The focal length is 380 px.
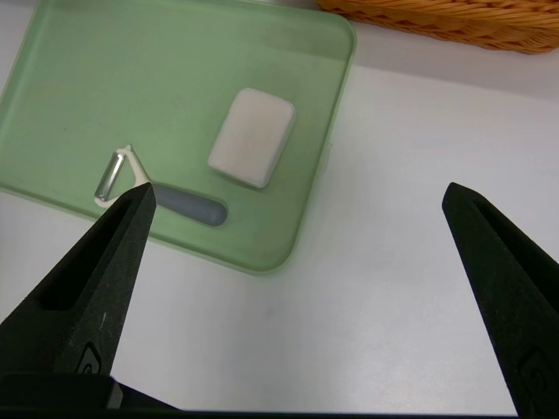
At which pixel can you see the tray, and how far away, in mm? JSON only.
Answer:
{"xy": [122, 87], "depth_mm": 415}

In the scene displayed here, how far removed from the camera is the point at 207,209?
1.162ft

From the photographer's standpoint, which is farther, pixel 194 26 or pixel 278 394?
pixel 194 26

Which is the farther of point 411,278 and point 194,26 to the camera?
point 194,26

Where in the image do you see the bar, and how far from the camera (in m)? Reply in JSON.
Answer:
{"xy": [251, 137], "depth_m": 0.353}

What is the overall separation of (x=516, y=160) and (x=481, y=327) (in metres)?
0.150

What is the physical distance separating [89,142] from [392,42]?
13.24 inches

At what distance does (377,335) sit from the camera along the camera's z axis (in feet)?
1.092

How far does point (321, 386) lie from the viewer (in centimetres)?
33.2

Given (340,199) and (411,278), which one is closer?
(411,278)

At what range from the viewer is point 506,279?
8.5 cm

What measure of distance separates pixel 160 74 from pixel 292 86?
0.487 ft

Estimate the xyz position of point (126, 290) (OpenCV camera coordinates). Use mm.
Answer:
(-42, 22, 102)

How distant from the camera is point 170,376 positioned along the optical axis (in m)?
0.353

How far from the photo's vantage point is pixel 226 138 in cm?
35.7

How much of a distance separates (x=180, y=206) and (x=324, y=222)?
0.456 feet

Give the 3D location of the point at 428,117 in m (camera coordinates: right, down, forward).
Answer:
(0.140, -0.086, 0.360)

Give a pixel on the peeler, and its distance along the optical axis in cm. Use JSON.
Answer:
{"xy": [122, 177], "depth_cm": 39.4}

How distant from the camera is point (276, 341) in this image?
34.4cm

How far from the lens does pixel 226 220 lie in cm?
37.0
